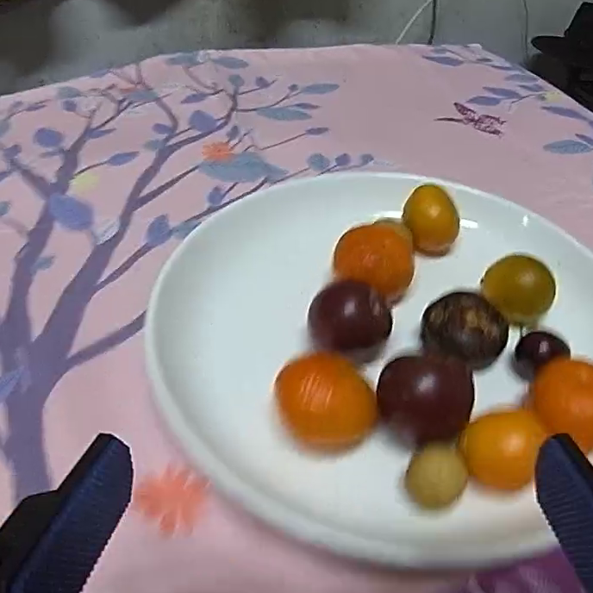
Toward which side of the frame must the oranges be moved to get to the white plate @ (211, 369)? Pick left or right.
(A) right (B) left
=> (B)
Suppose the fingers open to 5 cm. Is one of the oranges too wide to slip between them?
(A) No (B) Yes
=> (A)
